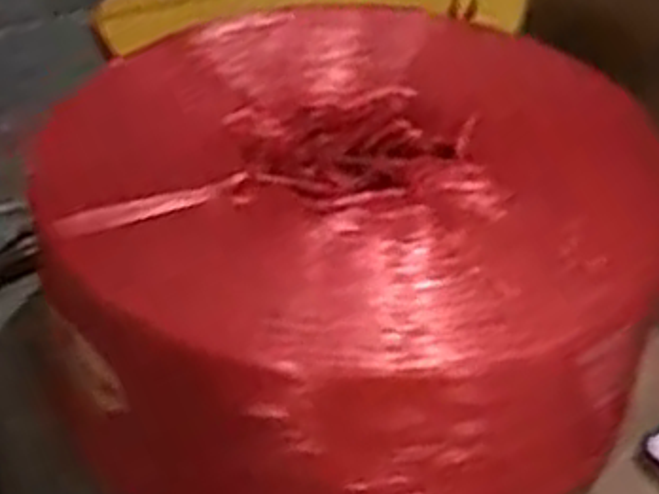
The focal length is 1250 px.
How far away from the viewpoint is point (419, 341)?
19.65 inches

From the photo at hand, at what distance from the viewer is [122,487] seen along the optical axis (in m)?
0.575

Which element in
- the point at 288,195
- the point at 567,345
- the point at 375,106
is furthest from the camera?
the point at 375,106

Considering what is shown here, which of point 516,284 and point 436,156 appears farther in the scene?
point 436,156

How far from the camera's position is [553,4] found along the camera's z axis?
2.744 ft

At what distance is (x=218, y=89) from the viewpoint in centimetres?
60.0

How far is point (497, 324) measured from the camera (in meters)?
0.502

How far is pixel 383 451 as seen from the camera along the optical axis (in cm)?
51.3

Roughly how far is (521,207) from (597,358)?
0.073 meters

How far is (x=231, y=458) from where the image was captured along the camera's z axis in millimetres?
526

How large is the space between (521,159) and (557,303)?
9.8 cm

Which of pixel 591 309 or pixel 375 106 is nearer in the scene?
pixel 591 309

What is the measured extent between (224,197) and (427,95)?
127mm

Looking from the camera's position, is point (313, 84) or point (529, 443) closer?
point (529, 443)

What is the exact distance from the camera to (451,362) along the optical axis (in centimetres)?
48.7

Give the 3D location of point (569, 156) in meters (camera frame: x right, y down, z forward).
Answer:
(0.111, -0.042, 0.592)

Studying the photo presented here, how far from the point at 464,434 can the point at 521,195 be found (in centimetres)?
11.5

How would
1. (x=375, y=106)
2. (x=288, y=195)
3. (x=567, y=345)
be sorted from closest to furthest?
(x=567, y=345) → (x=288, y=195) → (x=375, y=106)

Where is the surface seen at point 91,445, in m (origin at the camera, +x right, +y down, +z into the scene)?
(-0.110, 0.092, 0.577)

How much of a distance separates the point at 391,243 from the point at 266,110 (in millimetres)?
104

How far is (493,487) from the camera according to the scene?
56.3cm

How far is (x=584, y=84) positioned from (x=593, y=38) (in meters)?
0.267

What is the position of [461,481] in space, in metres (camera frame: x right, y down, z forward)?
(0.056, 0.101, 0.550)
